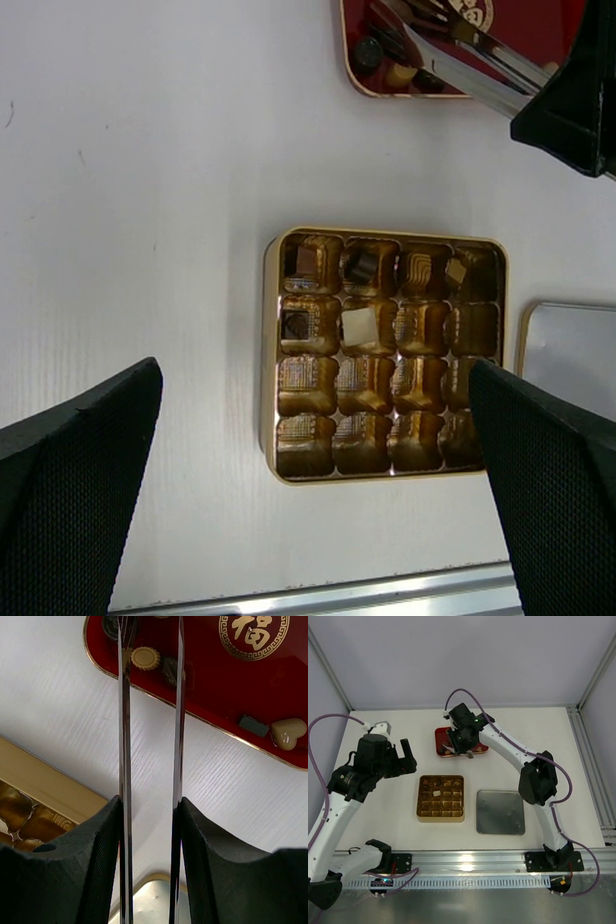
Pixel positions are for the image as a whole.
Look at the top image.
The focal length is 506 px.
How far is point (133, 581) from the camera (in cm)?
37.5
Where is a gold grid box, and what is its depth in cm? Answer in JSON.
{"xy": [385, 353], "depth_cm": 39.6}
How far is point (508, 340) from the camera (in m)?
0.449
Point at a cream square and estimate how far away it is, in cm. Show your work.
Position in the image: (358, 326)
Opposite edges: (343, 328), (378, 325)
Span in pixels = √((378 − 343)² + (328 − 325)²) = 35 px
Real span ≈ 2.7 cm
Depth = focal length × real span ÷ span in pixels = 506 × 2.7 ÷ 35 = 39.0 cm
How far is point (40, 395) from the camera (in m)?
0.357
